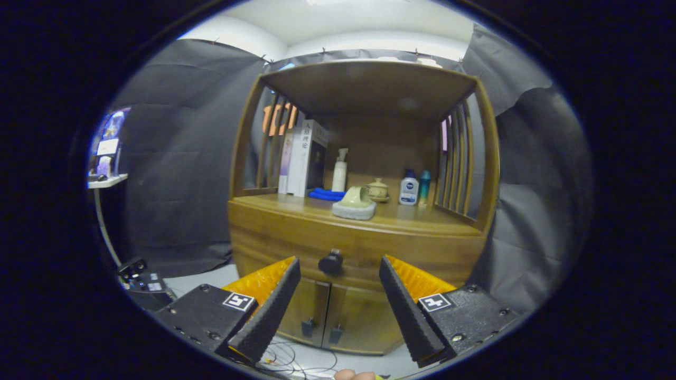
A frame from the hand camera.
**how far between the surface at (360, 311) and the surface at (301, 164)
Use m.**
0.475 m.

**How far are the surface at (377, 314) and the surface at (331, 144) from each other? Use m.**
0.654 m.

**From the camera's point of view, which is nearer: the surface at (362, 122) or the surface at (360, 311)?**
The surface at (360, 311).

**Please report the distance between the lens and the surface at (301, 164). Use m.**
0.493 m.

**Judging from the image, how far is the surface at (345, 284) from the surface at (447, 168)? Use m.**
0.461 m.

